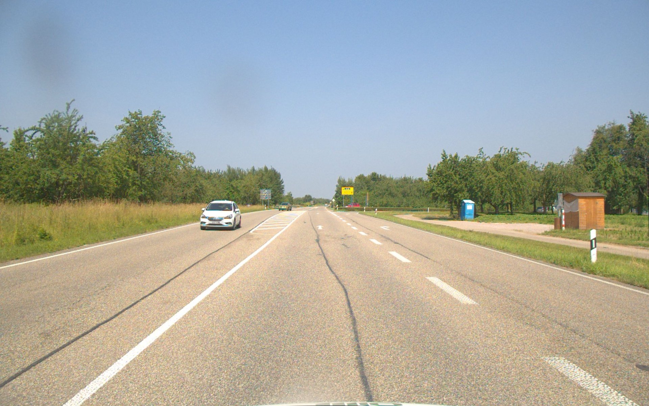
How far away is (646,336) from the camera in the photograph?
252 inches

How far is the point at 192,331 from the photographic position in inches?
247

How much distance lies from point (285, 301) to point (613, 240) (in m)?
23.2

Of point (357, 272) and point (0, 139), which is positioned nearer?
point (357, 272)

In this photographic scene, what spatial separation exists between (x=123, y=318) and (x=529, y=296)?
6257mm

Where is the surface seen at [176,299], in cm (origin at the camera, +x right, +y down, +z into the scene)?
(-236, 146, 839)

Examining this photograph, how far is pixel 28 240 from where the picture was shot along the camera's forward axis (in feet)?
61.5

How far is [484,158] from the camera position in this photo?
223ft

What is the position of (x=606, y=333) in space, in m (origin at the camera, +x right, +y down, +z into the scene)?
(3.30, 1.52, 6.52)

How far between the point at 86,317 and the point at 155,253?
895cm

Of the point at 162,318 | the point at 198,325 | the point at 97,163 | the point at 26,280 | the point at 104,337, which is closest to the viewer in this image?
the point at 104,337

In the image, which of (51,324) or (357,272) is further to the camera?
(357,272)

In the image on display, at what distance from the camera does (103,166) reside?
46.9m

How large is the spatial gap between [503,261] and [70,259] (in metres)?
11.3

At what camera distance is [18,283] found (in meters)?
9.88

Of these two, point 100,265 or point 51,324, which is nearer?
point 51,324

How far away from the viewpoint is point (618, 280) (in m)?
11.3

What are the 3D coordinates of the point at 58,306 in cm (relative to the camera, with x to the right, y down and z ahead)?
(-393, 147, 791)

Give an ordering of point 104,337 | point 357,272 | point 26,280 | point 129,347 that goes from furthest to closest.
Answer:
1. point 357,272
2. point 26,280
3. point 104,337
4. point 129,347

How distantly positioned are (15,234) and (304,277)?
1197cm

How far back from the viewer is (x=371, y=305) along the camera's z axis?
813 cm

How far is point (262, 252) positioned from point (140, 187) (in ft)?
147

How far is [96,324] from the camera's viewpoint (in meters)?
6.74
